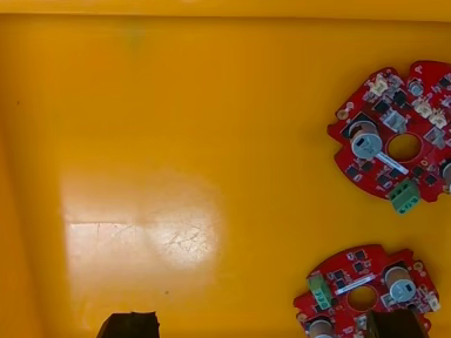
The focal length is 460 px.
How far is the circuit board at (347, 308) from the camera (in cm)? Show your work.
Actual size ≈ 8.9 cm
Edges: (305, 330), (426, 269)
Size in the image = √((426 - 305)² + (330 - 269)²) = 136 px
Depth = focal length · actual size / size in the image = 460 · 8.9 / 136 = 30.1 cm
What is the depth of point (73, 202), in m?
0.273
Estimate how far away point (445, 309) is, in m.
0.320
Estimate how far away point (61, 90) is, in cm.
24.6
